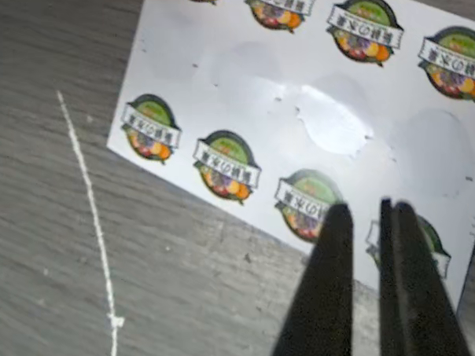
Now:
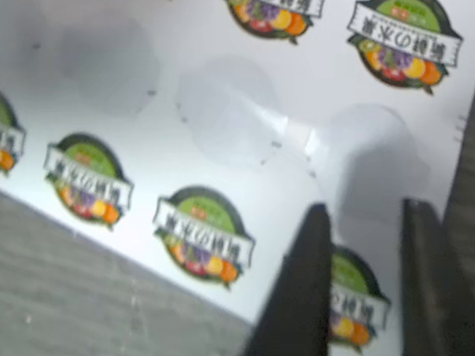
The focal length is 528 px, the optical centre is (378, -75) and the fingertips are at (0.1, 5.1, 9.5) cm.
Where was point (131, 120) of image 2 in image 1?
[262, 121]
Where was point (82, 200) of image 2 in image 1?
[220, 181]
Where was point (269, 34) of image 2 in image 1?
[363, 59]
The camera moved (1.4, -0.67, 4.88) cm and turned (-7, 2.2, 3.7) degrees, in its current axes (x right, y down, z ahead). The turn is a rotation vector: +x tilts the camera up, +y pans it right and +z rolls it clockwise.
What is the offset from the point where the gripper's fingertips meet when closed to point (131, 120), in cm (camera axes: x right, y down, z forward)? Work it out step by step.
Same point in image 1: (262, 121)
Lens distortion: small
Without the rotation = (262, 121) rotated by (7, -2.2, -3.7) degrees = (256, 59)
Disparity in x = 256 - 131 = 125 px
Pixels from centre = 256 - 378 = -122 px
Depth = (focal length × move right - pixels from centre × move ahead) / disparity = (528 × 1.4 - (-122) × 4.88) / 125 = (739.2 - (-595.36)) / 125 = 1334.56 / 125 = 10.7 cm
Right of the camera ≈ -4.9 cm
Down from the camera ≈ 3.6 cm
Offset = (right, down, depth) - fingertips = (-4.9, 3.6, 10.7) - (0.1, 5.1, 9.5) = (-5.0, -1.5, 1.2) cm
Between the fingers? no
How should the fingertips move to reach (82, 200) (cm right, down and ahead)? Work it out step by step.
Same point in image 1: (220, 181)
Lens distortion: small
Without the rotation = (220, 181) rotated by (7, -2.2, -3.7) degrees = (221, 118)
Disparity in x = 221 - 82 = 139 px
Pixels from centre = 221 - 378 = -157 px
Depth = (focal length × move right - pixels from centre × move ahead) / disparity = (528 × 1.4 - (-157) × 4.88) / 139 = (739.2 - (-766.16)) / 139 = 1505.36 / 139 = 10.8 cm
Right of the camera ≈ -6.1 cm
Down from the camera ≈ 5.2 cm
Offset = (right, down, depth) - fingertips = (-6.1, 5.2, 10.8) - (0.1, 5.1, 9.5) = (-6.2, 0.1, 1.3) cm
Between the fingers? no
